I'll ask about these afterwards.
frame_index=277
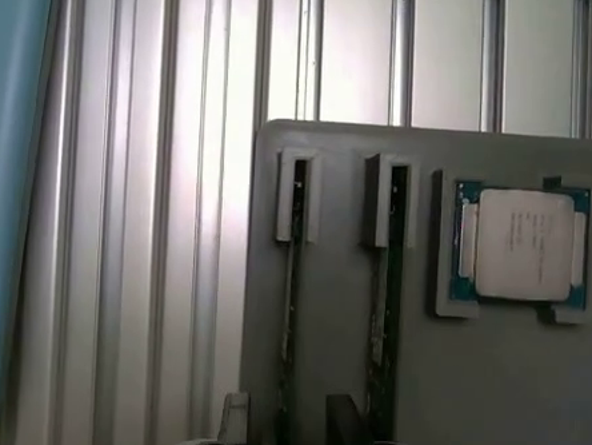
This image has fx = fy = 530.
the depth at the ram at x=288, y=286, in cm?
21.4 cm

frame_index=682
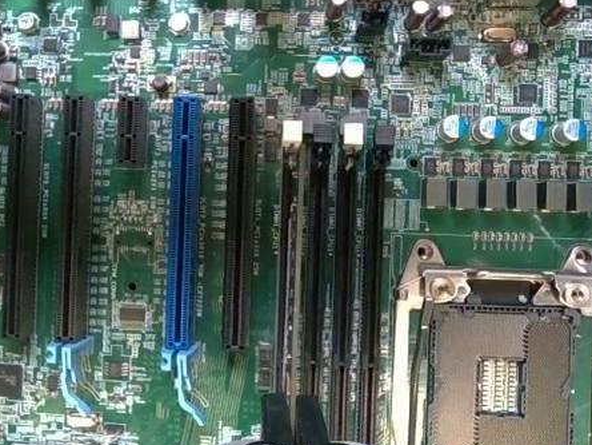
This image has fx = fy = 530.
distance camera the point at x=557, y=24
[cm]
19.8 cm

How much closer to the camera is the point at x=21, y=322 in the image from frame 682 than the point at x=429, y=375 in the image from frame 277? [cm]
3.8 cm

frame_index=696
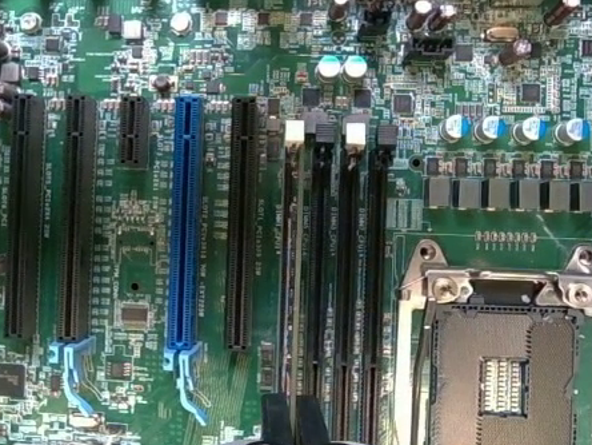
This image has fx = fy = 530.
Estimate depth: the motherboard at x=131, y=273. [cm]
19.4 cm

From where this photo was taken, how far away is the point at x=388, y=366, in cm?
19.6 cm

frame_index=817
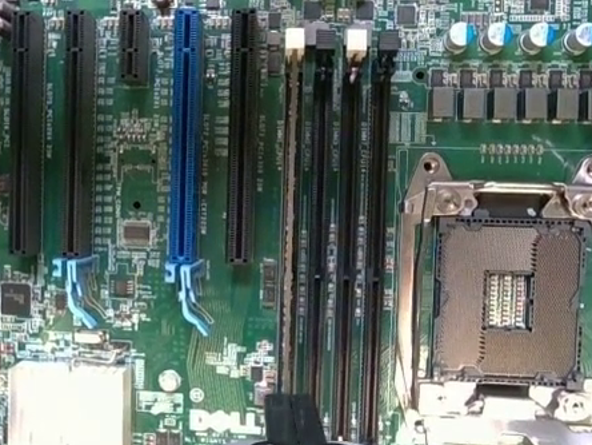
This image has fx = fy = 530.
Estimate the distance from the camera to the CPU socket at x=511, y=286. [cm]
19.5 cm

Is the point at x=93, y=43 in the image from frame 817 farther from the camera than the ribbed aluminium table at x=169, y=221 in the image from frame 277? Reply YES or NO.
NO

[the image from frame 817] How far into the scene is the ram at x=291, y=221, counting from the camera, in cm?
19.2 cm

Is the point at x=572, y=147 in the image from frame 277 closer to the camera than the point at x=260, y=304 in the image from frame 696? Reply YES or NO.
NO

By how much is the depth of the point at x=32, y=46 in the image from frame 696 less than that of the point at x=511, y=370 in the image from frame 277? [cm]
3.2 cm

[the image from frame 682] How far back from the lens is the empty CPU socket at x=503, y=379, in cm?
19.7 cm

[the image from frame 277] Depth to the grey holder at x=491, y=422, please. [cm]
22.3 cm

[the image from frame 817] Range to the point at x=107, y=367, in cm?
19.1 cm

